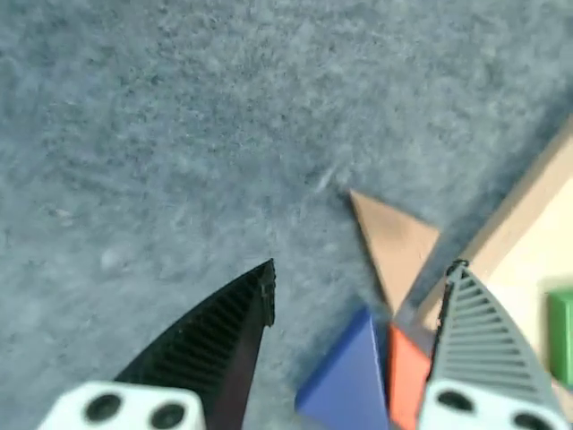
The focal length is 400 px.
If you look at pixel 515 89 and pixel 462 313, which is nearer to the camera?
pixel 462 313

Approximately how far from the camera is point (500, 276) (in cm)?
15.0

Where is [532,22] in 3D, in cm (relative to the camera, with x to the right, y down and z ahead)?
(8.3, -6.5, 13.6)

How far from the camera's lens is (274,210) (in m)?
0.148

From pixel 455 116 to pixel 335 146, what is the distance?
0.043m

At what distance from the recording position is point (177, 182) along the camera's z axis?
0.482ft

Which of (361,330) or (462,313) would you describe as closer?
(462,313)

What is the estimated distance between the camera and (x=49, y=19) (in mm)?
138

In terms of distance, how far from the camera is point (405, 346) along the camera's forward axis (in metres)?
0.147

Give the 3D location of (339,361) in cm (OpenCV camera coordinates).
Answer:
(1.9, 5.3, 14.8)

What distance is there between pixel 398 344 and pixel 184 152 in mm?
104

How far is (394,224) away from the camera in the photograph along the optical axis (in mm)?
140

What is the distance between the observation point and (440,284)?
14.9 cm

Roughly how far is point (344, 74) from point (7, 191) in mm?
129

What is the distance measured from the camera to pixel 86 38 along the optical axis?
0.139m

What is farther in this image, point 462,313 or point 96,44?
point 96,44

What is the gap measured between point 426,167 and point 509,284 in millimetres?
54

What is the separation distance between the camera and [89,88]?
0.142 m

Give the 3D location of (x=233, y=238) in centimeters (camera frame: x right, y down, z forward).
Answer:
(-2.0, 0.8, 15.0)

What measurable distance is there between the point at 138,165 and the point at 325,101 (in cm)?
7.1

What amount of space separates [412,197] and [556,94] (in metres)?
0.060
